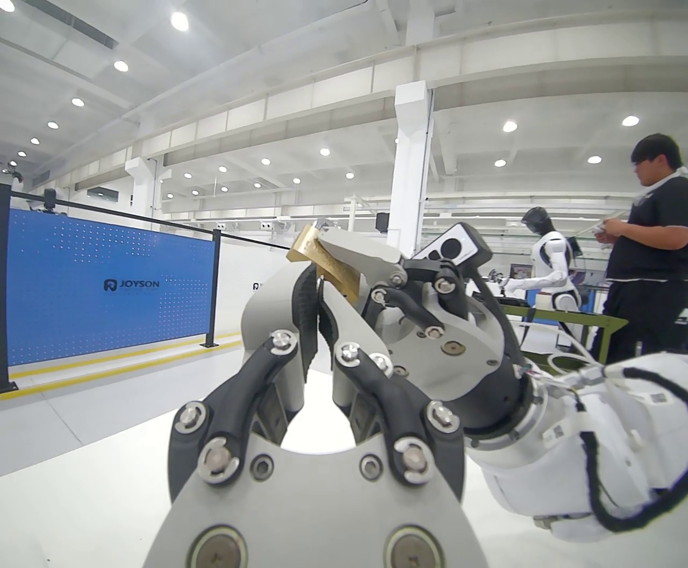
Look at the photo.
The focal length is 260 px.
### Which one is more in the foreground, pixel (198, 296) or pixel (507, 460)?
Pixel (507, 460)

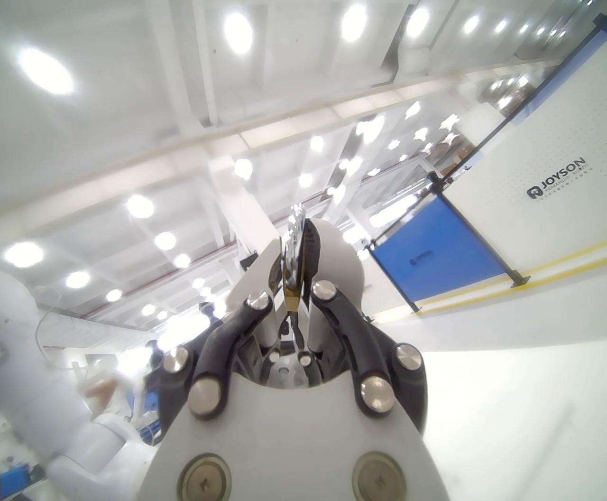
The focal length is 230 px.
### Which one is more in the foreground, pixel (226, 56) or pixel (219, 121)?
Pixel (226, 56)

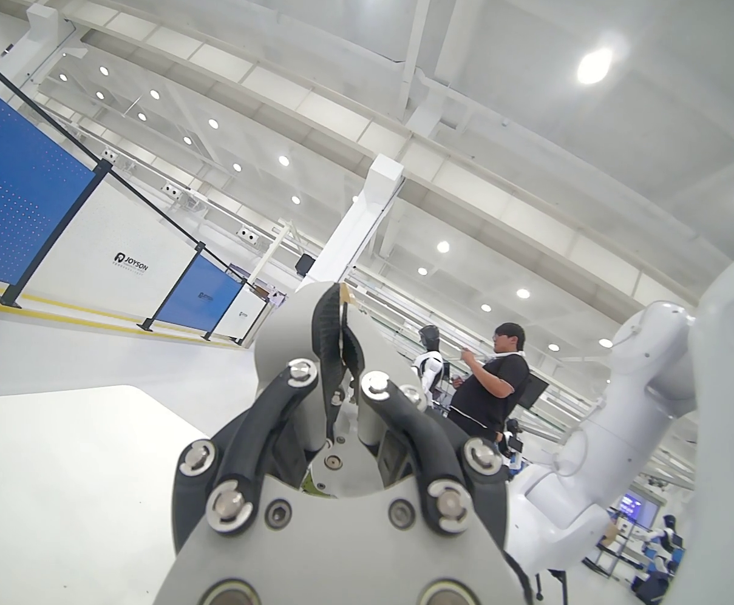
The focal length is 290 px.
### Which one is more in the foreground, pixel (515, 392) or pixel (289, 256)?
Pixel (515, 392)

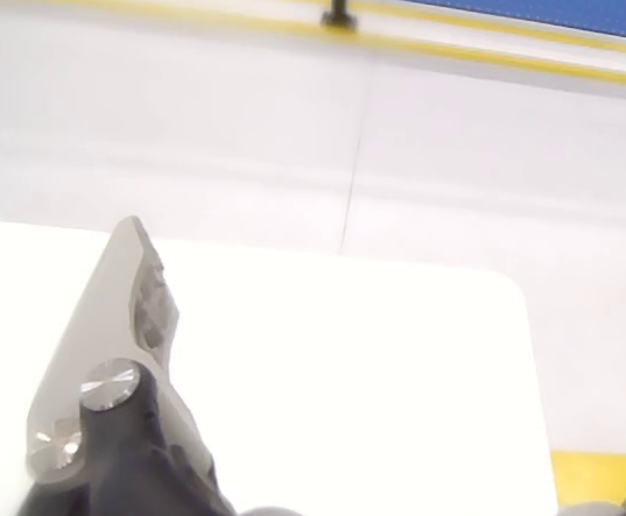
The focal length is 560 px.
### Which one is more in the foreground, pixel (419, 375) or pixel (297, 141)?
Pixel (419, 375)

